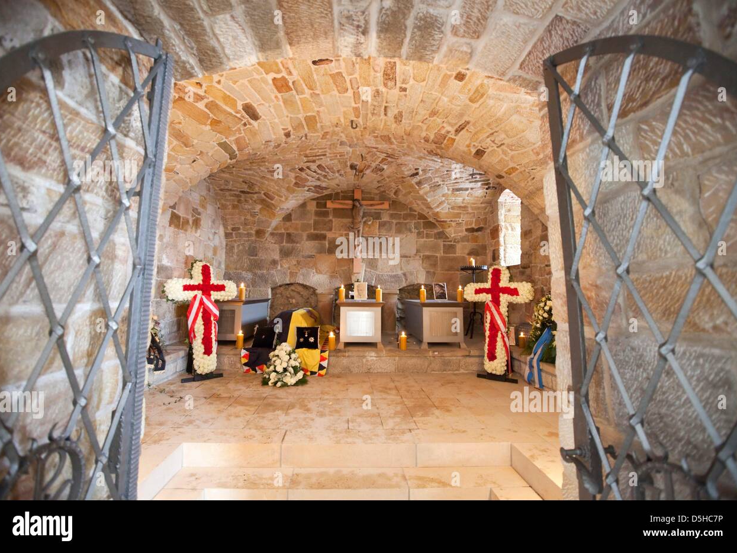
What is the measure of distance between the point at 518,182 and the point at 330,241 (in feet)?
14.1

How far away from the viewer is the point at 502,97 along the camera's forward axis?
3.30 m

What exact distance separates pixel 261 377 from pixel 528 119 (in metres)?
4.69

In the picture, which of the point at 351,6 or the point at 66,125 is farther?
the point at 351,6

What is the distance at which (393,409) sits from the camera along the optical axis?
335cm

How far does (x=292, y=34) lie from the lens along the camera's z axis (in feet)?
4.47

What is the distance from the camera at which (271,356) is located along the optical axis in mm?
4351

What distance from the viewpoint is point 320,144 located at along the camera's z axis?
5011 millimetres

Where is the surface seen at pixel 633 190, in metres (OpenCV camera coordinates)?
(0.84, -0.27, 1.01)

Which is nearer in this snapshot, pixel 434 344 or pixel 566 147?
pixel 566 147

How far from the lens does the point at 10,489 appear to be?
31.6 inches

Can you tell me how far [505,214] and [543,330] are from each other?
3.18 m

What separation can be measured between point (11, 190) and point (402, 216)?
7205 millimetres

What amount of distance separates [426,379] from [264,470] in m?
2.62

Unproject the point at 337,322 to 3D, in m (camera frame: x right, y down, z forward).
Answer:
(-0.72, 1.08, 7.40)

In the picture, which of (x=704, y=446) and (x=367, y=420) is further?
(x=367, y=420)

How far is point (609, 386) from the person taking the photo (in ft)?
3.62

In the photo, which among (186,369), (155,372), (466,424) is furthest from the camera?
(186,369)

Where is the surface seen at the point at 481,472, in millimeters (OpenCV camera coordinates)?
(901, 1558, 2523)

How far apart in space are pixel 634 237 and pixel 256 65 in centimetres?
344

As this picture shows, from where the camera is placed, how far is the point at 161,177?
1258 millimetres

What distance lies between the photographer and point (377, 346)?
516cm

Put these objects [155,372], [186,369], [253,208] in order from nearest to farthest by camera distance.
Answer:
[155,372] → [186,369] → [253,208]
